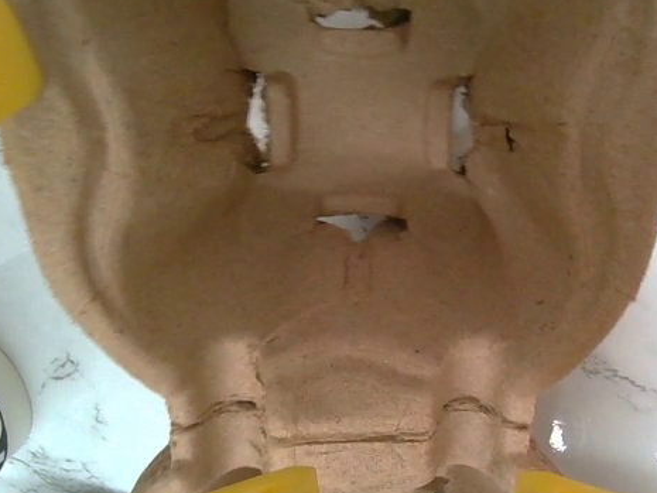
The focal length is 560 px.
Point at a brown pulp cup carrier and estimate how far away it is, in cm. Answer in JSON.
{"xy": [387, 360], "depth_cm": 12.0}
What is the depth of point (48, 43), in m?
0.079
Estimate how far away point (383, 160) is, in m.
0.134
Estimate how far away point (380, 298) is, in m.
0.125
